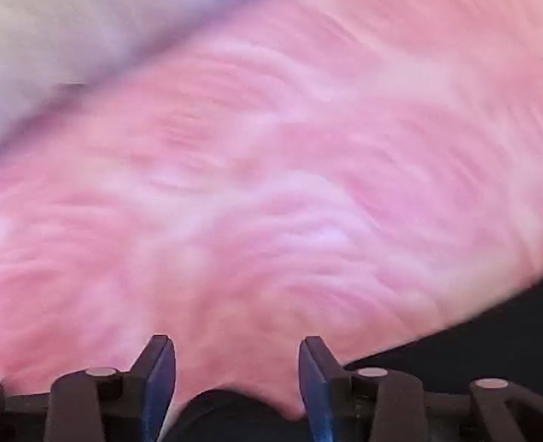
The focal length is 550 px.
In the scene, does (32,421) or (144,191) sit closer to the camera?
(32,421)

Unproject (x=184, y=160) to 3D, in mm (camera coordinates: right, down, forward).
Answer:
(-50, -35, 315)

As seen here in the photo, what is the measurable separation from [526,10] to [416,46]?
10.7 centimetres

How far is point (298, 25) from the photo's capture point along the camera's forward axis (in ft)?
1.239

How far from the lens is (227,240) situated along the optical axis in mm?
282

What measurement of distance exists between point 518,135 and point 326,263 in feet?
0.472

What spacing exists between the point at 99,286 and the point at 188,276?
0.047 metres

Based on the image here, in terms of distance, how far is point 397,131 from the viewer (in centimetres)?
31.2

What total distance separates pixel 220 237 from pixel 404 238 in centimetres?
9.4

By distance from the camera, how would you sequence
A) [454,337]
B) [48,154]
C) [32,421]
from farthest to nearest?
[48,154] → [454,337] → [32,421]

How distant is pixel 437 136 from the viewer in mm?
308

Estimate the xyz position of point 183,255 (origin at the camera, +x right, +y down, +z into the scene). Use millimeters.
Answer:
(-45, 18, 280)

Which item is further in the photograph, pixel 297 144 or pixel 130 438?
pixel 297 144

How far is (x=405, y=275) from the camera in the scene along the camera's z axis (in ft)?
0.859

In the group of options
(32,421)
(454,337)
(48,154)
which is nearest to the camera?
(32,421)

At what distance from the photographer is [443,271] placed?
0.261m

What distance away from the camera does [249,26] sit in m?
0.382

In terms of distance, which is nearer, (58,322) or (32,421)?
(32,421)

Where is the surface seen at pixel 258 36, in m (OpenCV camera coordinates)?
(-0.008, -0.129, 0.374)

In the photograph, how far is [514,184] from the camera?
284mm

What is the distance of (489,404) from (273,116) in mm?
260

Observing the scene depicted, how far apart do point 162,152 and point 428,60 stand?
0.182m

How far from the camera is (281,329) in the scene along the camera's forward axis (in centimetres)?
25.5
